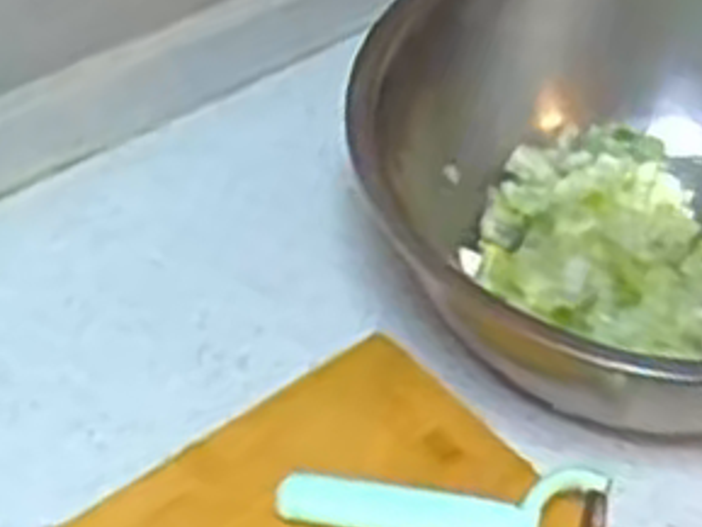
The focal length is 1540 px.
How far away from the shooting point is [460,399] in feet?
2.069

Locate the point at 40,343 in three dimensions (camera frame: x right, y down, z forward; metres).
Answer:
(-0.134, 0.034, 0.673)

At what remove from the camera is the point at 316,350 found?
2.167ft

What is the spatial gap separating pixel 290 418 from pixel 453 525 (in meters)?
0.086

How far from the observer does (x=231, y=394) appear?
64.4 cm

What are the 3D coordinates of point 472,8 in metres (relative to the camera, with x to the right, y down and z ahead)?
(0.056, -0.118, 0.707)

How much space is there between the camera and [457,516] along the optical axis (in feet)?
1.867

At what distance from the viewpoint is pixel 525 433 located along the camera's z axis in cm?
62.6

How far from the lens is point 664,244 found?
26.38 inches

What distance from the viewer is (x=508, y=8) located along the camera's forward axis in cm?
71.1

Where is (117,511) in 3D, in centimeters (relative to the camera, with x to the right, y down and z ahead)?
(-8.8, 9.3, 58.9)

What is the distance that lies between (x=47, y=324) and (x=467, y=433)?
19.4cm

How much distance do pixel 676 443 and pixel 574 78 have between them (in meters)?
0.195

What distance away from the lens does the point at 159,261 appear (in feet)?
2.324

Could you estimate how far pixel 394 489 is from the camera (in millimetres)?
574

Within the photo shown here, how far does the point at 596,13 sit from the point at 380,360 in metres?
0.199
